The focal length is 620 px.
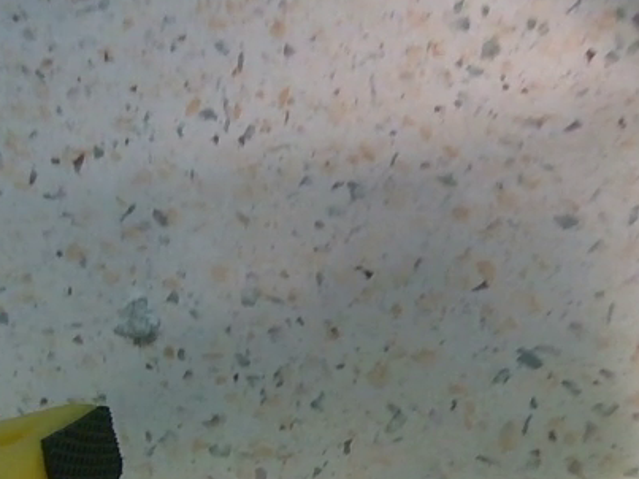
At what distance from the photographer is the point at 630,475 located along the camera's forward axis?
11.0cm

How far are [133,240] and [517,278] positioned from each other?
0.072 m

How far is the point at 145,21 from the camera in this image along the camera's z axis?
0.118 m

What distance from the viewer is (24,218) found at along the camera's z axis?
121mm

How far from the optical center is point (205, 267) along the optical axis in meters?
0.118

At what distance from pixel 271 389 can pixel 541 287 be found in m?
0.053

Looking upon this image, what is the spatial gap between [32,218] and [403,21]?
0.258ft

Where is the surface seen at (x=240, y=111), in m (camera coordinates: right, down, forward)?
(-0.015, -0.024, 0.117)

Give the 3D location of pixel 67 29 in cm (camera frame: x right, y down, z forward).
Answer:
(-4.7, -4.0, 12.0)

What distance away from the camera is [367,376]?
11.5 centimetres

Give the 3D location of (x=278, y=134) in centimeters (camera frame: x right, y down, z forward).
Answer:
(-0.7, -2.0, 11.6)

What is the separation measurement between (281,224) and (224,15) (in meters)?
0.041

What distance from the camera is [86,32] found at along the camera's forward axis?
0.392 ft

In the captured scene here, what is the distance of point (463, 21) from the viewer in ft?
0.368

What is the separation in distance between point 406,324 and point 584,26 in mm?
65

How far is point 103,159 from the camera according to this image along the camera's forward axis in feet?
0.391

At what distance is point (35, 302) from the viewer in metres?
0.121

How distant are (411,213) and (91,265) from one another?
60mm
